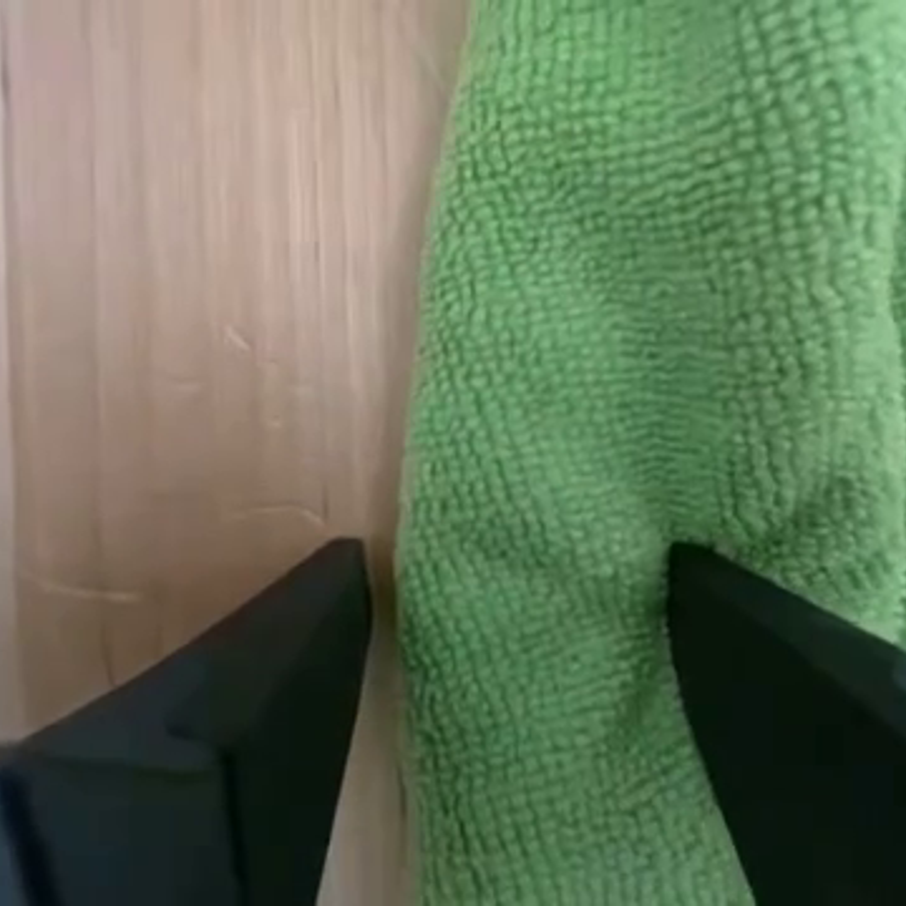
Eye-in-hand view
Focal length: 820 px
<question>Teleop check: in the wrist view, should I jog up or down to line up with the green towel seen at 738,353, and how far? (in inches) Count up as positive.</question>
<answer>+1.3</answer>
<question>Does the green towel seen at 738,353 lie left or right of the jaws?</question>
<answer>right</answer>
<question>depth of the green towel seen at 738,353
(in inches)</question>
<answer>3.9</answer>
